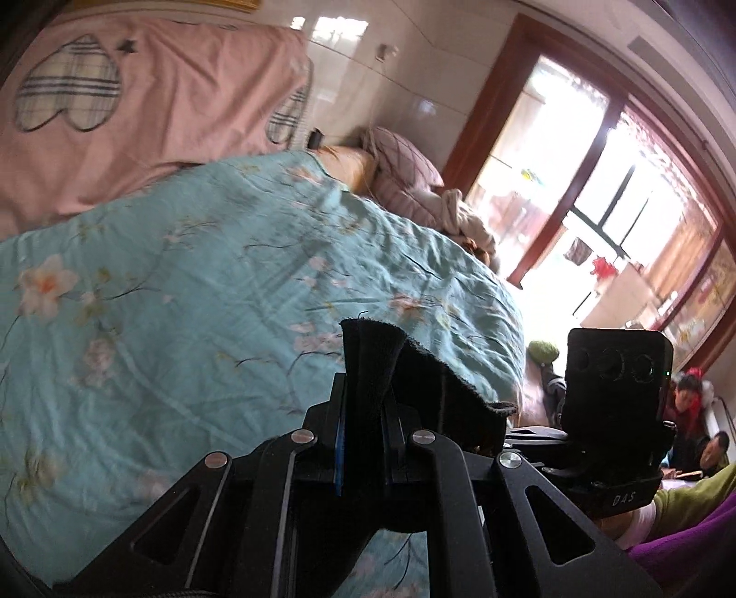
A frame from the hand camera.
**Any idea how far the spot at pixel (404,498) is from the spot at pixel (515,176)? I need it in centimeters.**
~214.7 centimeters.

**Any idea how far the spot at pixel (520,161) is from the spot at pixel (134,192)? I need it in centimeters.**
~207.3 centimeters.

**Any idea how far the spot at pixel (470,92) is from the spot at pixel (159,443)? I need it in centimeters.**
~201.8 centimeters.

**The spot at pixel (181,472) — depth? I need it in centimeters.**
~17.2 centimeters.

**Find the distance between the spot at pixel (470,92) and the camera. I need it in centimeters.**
~128.2 centimeters.

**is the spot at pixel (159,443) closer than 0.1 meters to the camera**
No.

